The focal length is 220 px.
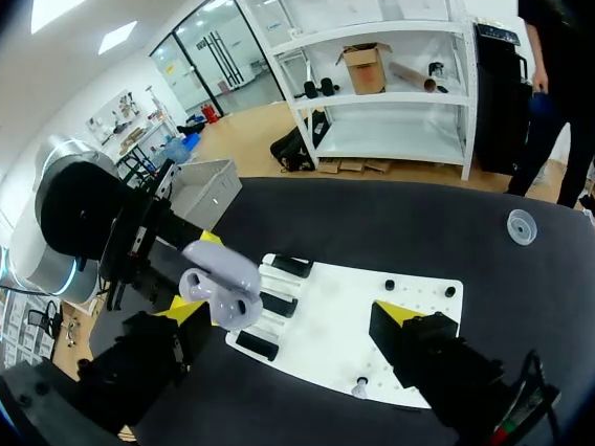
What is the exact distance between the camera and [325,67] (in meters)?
1.38

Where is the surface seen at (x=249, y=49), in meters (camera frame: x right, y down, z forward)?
(-0.732, -2.688, 2.590)

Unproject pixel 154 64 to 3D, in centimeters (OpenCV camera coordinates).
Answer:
(-273.6, -307.5, 274.5)

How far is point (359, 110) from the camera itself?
166.2cm

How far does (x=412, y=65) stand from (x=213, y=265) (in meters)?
1.71

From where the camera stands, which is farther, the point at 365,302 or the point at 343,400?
the point at 365,302

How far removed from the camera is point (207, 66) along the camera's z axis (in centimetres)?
288.4

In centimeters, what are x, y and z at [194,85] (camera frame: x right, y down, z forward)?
(-190.1, -256.3, 319.4)

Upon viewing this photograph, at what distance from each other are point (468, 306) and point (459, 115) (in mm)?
1669

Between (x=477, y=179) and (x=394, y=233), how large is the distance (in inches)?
53.24

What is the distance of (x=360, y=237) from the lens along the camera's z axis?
1.060 feet

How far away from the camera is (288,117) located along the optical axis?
2.63m

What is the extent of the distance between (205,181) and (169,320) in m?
0.59

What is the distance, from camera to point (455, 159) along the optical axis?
1100 millimetres

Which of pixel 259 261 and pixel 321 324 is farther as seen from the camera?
pixel 259 261

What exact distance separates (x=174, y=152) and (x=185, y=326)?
107.99 inches

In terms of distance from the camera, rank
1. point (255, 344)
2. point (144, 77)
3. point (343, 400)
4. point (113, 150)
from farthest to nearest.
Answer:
point (144, 77) > point (113, 150) > point (255, 344) > point (343, 400)

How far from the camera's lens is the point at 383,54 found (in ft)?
3.67

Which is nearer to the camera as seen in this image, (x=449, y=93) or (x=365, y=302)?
(x=365, y=302)

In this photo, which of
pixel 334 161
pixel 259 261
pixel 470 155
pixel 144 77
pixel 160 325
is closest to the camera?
pixel 160 325

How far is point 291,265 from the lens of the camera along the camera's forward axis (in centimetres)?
29.9

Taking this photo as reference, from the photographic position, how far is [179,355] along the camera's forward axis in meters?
0.07

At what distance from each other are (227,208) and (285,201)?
0.15 m
